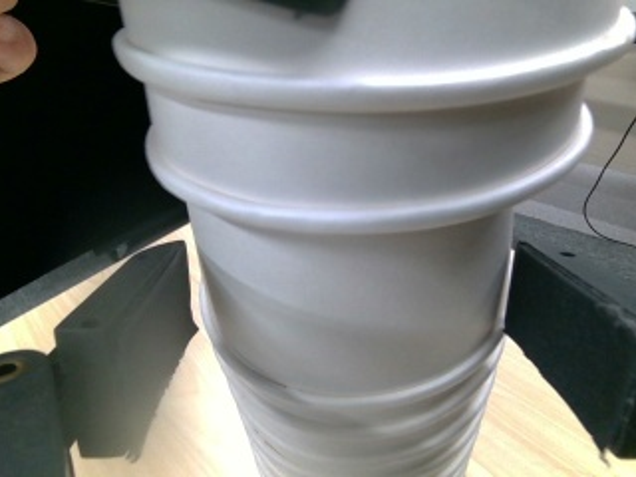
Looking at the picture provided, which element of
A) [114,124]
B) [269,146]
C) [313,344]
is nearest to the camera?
[269,146]

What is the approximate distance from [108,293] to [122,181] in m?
0.922

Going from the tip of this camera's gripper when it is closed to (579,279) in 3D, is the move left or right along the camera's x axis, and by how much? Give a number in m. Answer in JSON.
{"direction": "right", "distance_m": 0.040}

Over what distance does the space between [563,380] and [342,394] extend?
4.2cm

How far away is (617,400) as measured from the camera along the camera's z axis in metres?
0.070

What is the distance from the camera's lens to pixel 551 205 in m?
1.542

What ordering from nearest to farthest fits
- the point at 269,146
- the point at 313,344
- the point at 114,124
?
the point at 269,146 < the point at 313,344 < the point at 114,124

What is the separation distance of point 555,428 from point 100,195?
87.3 centimetres

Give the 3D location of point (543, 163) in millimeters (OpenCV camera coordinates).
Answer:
(33, -11, 63)

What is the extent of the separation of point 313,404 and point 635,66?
1454mm

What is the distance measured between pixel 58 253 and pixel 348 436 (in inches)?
37.66

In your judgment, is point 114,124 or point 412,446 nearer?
point 412,446

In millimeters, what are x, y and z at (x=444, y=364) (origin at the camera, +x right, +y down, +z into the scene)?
(24, 24, 83)

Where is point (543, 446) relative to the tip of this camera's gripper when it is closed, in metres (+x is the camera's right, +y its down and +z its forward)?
(0.161, 0.145, 0.208)

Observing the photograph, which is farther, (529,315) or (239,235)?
(529,315)

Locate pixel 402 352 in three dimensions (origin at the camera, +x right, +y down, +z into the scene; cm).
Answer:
(1.5, 2.0, 7.7)

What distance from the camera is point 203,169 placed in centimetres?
6.3

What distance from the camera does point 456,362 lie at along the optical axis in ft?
0.278

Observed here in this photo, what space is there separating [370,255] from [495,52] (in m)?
0.030

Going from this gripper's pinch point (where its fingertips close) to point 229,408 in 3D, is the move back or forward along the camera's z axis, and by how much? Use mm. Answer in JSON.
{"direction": "forward", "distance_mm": 254}

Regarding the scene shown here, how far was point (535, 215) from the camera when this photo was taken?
159.8 centimetres

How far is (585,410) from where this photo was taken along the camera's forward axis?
77 mm

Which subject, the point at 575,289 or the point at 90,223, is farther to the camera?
the point at 90,223

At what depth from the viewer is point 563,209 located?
1.516m

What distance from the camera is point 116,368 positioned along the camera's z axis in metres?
0.066

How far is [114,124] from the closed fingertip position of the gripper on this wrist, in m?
0.868

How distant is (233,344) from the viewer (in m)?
0.087
